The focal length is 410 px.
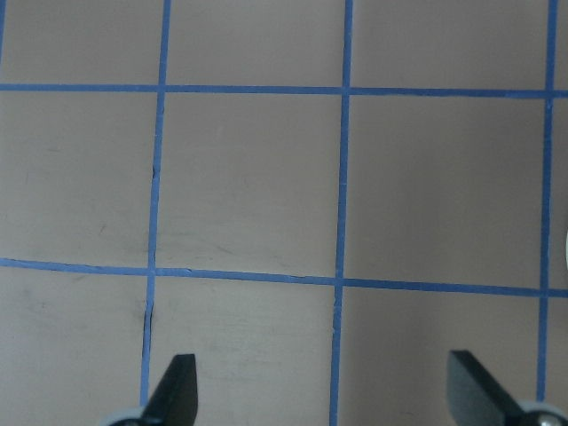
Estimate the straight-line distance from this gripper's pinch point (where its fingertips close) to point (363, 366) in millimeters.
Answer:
370

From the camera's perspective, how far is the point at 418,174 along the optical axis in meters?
0.502

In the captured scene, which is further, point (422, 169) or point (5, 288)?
point (5, 288)

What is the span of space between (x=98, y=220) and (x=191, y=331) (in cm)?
18.9

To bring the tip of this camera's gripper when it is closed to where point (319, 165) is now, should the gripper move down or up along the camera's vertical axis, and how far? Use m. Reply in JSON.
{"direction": "up", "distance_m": 0.117}

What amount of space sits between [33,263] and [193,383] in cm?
50.6

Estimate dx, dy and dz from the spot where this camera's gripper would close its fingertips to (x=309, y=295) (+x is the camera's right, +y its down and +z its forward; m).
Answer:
(0.015, 0.045, 0.348)

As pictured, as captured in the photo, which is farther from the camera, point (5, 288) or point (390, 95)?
point (5, 288)

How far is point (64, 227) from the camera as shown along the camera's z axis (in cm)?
54.2

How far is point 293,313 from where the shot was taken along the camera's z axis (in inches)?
20.04

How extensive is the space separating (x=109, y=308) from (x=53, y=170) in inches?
7.79

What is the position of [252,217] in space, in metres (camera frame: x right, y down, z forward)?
(-0.045, 0.007, 0.519)

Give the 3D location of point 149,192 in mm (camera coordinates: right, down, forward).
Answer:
(-180, -26, 533)

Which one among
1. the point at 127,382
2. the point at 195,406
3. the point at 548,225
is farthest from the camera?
the point at 127,382

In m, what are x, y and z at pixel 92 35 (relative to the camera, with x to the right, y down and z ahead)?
(-0.262, -0.238, 0.549)

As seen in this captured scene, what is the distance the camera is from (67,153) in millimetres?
546

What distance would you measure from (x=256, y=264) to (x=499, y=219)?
29.8cm

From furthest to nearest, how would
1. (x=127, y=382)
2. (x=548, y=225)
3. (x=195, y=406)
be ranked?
(x=127, y=382), (x=548, y=225), (x=195, y=406)

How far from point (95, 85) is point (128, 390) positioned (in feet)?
1.317

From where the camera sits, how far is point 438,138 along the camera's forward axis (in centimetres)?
50.2

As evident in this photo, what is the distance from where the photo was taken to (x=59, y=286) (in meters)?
0.539

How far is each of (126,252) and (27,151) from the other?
196 mm

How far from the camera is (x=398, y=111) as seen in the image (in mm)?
508

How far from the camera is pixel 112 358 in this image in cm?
52.8

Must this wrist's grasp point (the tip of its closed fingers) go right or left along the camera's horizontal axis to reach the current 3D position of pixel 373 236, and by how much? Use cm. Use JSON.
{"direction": "right", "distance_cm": 9.3}

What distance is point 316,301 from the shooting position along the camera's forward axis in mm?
507

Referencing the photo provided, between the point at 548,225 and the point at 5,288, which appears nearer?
the point at 548,225
